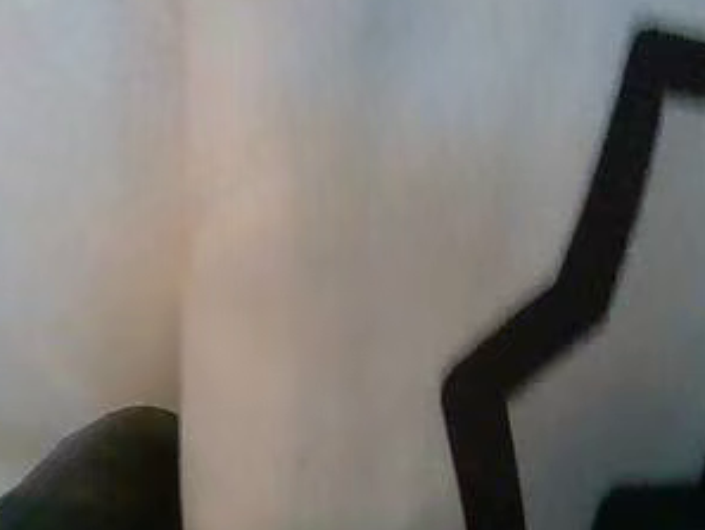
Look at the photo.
<question>Is the blanket at x=445, y=409 more distant from the camera than 6.4 in? Reply YES or NO.</question>
<answer>NO</answer>
<question>Tell me the distance between the blanket at x=445, y=409 and the spot at x=36, y=162.</question>
<answer>1.7 in</answer>
<question>Compute the depth of the spot at x=696, y=383 in camera coordinates.</question>
<answer>3.3 in</answer>
<question>For this image, determine the depth of the spot at x=402, y=265.</question>
<answer>2.9 in</answer>
<question>Estimate, in the real 3D scene, the distance from the spot at x=696, y=383 to the spot at x=402, y=265.</question>
<answer>1.2 in</answer>
<question>What distance separates the spot at x=36, y=162 from the camera?</question>
<answer>3.6 in</answer>
<question>Give the depth of the spot at x=623, y=179 relative to the camera.</question>
<answer>3.1 in</answer>
<question>From this vantage point, how far off is the spot at x=202, y=188?</question>
<answer>2.9 in</answer>
